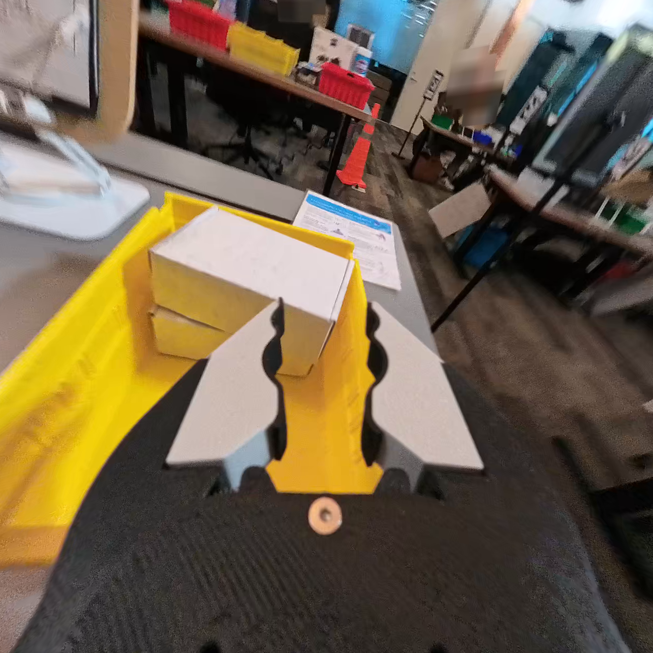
Is the closed white cardboard mailer box at (247, 267) less than 12 cm away from where the picture was taken?

No

Calculate the distance from the surface at (52, 377) to the surface at (491, 152).

I get 454.3 cm.

Let me know the depth of the surface at (491, 152).

The camera is 343.8 cm from the surface at (491, 152).

